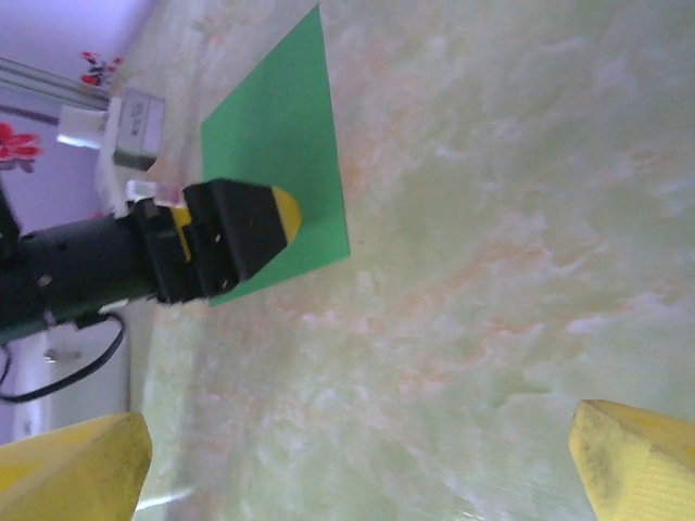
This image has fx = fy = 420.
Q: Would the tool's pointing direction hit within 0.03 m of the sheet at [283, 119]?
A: Nope
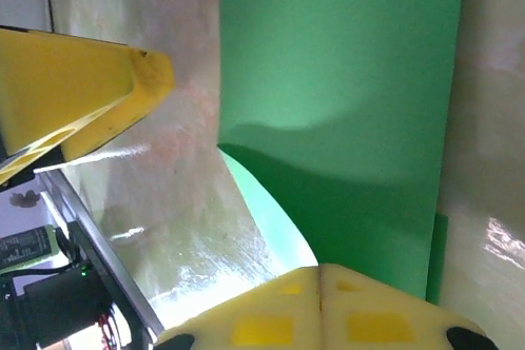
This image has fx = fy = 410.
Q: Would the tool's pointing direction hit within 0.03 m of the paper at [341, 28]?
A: Nope
